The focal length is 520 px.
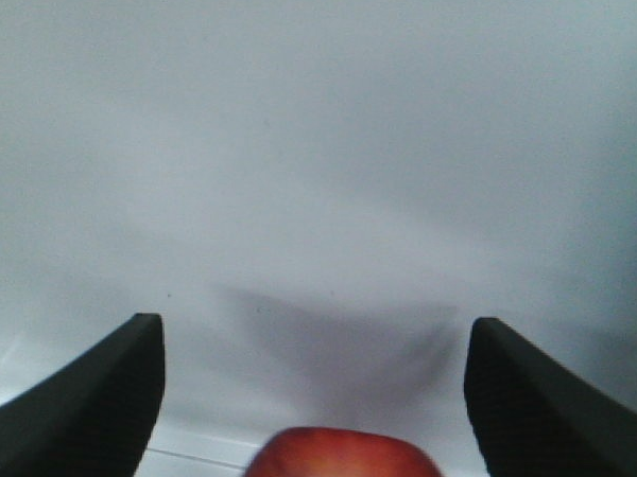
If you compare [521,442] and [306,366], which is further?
[306,366]

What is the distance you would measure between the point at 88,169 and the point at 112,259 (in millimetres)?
29

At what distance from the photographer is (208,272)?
0.165 metres

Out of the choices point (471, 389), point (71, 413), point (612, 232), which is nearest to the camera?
point (71, 413)

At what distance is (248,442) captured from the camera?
188mm

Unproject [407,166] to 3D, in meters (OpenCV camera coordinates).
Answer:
(0.025, -0.020, 0.146)

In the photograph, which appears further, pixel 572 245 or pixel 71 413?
pixel 572 245

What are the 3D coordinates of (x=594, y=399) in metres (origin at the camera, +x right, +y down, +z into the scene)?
(0.044, 0.026, 0.086)

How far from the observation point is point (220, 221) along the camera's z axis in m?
0.157

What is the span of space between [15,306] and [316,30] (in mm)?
131

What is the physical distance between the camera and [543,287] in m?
0.156

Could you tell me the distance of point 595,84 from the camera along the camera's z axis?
0.441 ft

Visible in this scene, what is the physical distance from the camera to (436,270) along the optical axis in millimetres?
156

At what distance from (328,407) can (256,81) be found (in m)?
0.108

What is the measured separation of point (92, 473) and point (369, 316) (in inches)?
3.76

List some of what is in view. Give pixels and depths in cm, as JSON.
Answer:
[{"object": "apple", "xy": [342, 463], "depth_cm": 15.0}]

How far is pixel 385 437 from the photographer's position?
0.547 feet

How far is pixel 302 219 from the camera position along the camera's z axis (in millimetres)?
154
